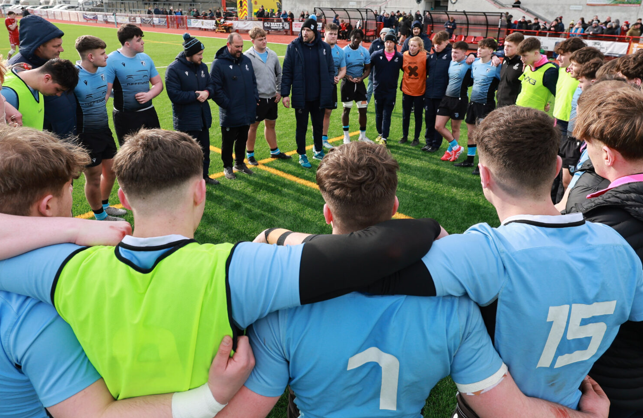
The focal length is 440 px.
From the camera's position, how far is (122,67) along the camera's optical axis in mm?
5095

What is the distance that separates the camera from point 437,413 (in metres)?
3.01

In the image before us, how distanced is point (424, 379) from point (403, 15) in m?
27.7

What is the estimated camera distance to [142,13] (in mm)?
38885

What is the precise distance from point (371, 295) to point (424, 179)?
5506 mm

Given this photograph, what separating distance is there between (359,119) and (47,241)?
719 centimetres

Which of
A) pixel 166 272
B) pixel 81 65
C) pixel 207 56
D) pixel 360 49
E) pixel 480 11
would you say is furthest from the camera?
pixel 480 11

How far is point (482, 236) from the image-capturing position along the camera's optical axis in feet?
4.48

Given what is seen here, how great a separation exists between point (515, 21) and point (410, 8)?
716 centimetres

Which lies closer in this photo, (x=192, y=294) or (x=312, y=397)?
(x=192, y=294)

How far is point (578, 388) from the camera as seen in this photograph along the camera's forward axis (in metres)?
1.63

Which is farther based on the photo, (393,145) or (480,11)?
(480,11)

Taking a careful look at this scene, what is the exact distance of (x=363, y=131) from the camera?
7942 mm

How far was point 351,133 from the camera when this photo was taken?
28.7 ft

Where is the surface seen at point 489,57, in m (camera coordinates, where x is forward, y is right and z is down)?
(6.73, 2.59, -2.35)

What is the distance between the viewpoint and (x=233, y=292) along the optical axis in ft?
3.91

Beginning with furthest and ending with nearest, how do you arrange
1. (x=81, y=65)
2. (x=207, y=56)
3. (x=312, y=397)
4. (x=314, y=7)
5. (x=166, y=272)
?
(x=314, y=7), (x=207, y=56), (x=81, y=65), (x=312, y=397), (x=166, y=272)

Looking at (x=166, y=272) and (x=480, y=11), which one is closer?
(x=166, y=272)

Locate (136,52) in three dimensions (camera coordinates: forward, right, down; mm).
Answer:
(5204, -2242, -1903)

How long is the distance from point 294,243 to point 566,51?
5.21 metres

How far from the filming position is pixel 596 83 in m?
2.54

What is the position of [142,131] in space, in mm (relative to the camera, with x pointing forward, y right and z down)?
(1475, -605, -265)

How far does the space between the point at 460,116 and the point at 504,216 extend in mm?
6063
